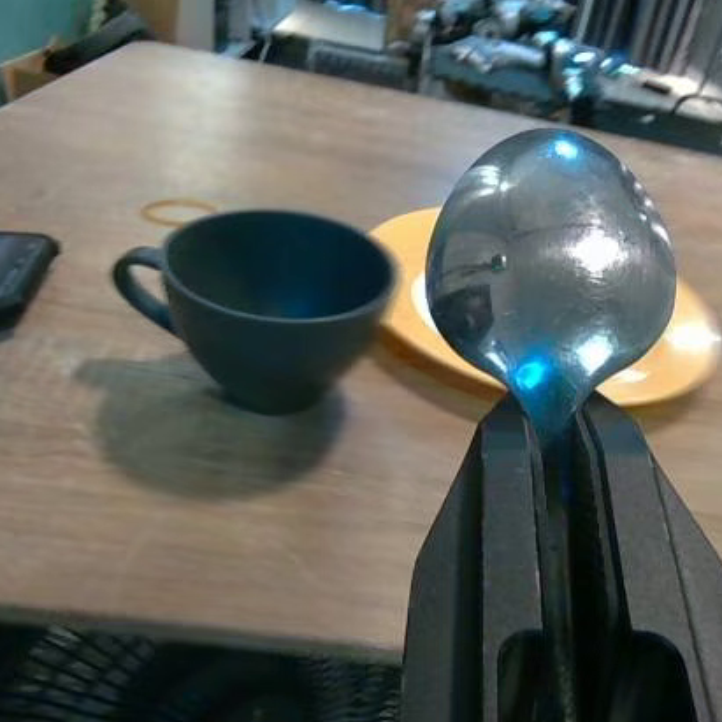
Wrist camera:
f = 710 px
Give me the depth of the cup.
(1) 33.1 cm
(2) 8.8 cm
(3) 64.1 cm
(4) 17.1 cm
1
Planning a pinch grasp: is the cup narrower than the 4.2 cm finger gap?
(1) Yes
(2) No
2
